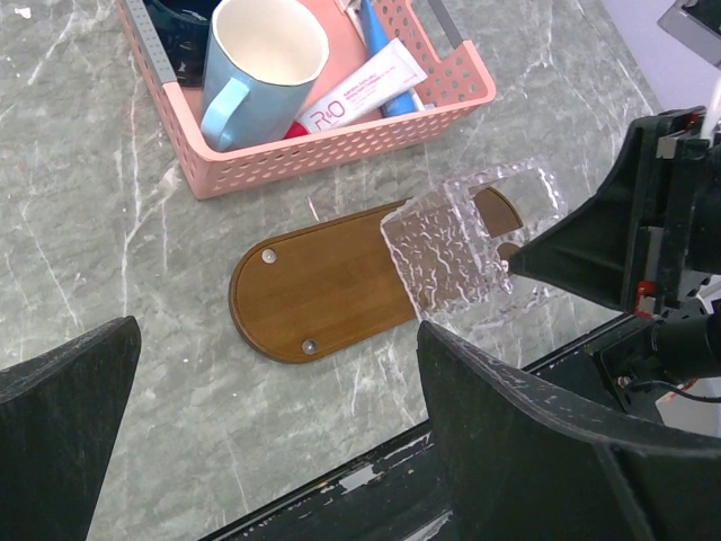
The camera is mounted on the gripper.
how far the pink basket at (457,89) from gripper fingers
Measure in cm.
The gap is 40.5cm.

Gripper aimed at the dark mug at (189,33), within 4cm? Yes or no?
No.

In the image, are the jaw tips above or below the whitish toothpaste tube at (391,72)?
The jaw tips appear below the whitish toothpaste tube at (391,72) in the image.

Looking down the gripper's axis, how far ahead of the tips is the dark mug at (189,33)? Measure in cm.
29.2cm.

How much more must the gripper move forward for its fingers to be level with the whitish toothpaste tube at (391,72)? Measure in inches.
13.9in along the approach axis.

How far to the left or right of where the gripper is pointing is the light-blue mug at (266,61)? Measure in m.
About 0.017m to the left.

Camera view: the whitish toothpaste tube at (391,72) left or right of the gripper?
Confirmed: right.

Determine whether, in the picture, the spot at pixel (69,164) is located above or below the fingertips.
In the picture, the spot at pixel (69,164) is above the fingertips.

